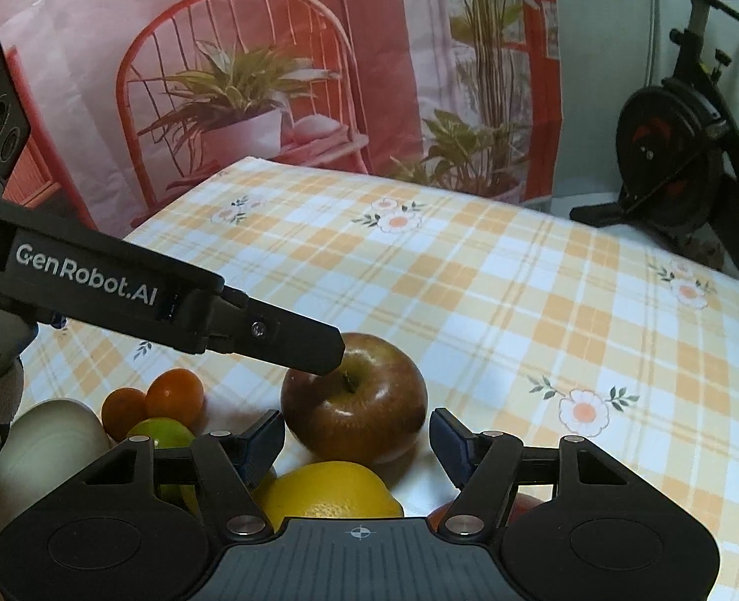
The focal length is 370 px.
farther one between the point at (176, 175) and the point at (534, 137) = The point at (534, 137)
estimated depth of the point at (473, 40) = 582 mm
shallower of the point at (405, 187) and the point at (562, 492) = The point at (562, 492)
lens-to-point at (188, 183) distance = 587 mm
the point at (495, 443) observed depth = 89 mm
